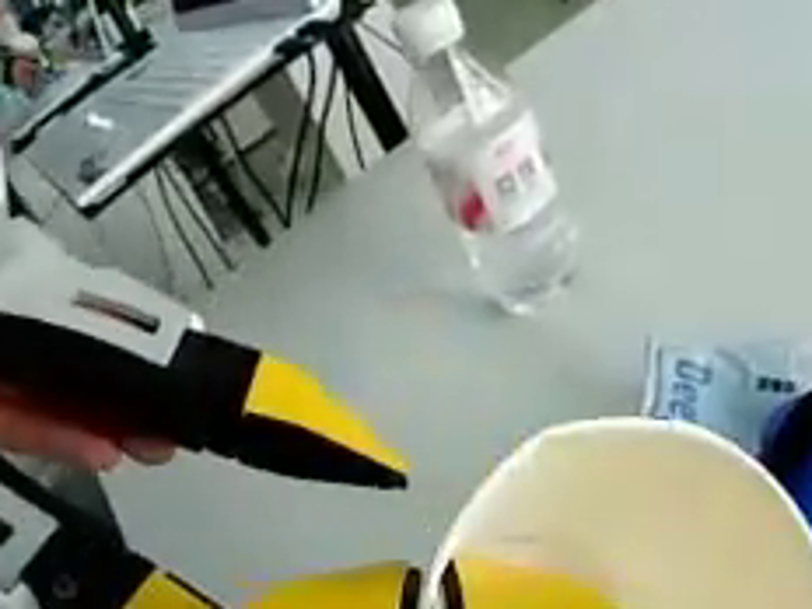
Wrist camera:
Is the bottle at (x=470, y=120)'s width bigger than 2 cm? Yes.
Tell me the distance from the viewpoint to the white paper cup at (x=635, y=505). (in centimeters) 11.3 cm.
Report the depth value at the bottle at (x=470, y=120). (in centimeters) 33.9 cm.
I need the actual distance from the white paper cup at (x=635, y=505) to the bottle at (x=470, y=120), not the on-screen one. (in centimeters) 24.6 cm.
